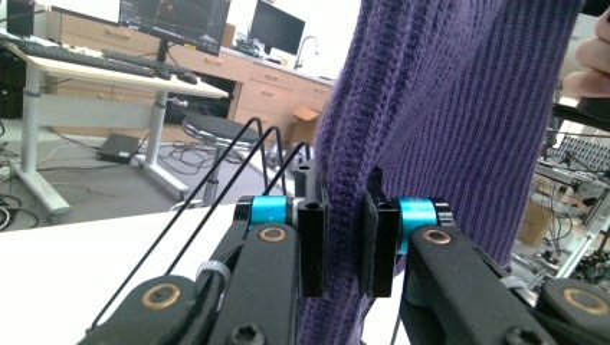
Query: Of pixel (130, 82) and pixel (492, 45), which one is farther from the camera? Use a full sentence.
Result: For pixel (492, 45) versus pixel (130, 82), the deeper object is pixel (130, 82).
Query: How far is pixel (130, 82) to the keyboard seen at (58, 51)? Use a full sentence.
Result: A straight line from pixel (130, 82) to the keyboard seen at (58, 51) would be 0.27 m long.
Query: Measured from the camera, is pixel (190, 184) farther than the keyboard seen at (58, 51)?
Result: Yes
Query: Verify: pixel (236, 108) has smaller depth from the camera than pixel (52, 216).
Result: No
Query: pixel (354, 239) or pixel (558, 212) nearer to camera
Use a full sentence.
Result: Between pixel (354, 239) and pixel (558, 212), the one that comes first in depth is pixel (354, 239).
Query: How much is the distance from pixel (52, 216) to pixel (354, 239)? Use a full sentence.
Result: The 3D distance between pixel (52, 216) and pixel (354, 239) comes to 1.61 m.
